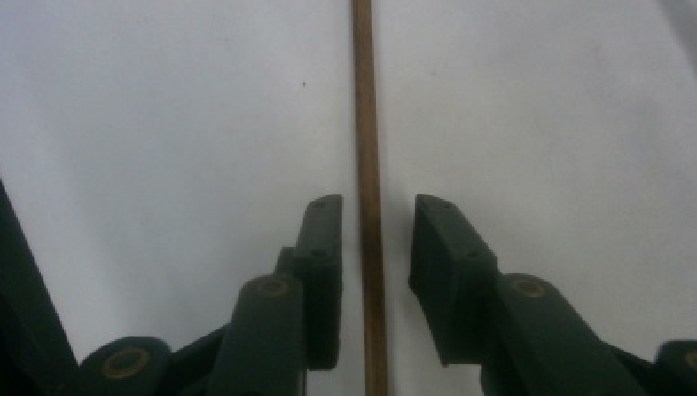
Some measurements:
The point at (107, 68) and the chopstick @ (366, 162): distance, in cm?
9.1 centimeters
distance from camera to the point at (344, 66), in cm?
12.0 centimeters
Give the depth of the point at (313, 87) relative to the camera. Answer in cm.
12.1 centimeters
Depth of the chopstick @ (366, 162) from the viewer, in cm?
11.9 centimeters
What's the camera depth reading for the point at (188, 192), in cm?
12.3 centimeters
